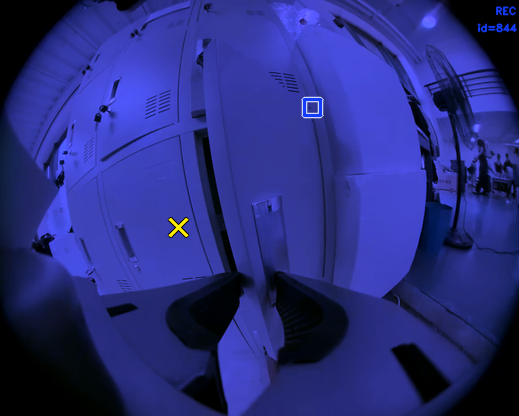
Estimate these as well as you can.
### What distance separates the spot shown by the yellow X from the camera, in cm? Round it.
About 24 centimetres

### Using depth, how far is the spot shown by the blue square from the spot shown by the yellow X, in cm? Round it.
About 40 centimetres

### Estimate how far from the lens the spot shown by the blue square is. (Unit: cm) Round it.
About 22 centimetres

